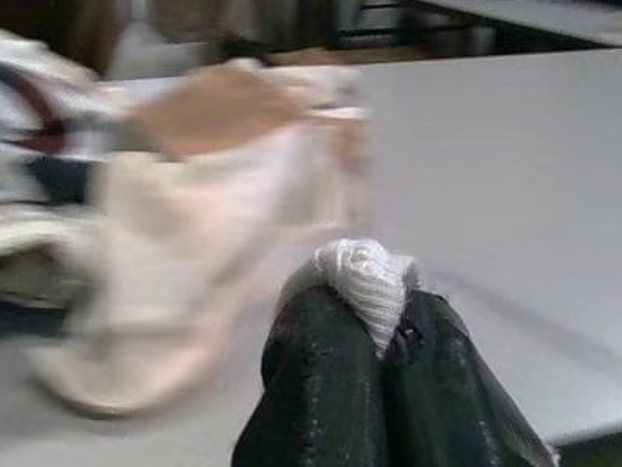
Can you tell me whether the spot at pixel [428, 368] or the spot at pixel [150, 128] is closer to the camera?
spot at pixel [428, 368]
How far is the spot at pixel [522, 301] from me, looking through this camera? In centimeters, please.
32.8
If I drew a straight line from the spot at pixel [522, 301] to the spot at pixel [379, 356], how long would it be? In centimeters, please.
27.1
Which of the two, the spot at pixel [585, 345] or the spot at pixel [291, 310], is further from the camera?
spot at pixel [585, 345]
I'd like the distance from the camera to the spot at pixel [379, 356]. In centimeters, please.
7.7
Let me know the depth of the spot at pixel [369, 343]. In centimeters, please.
7.7
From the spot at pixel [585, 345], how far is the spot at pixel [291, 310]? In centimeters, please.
25.0
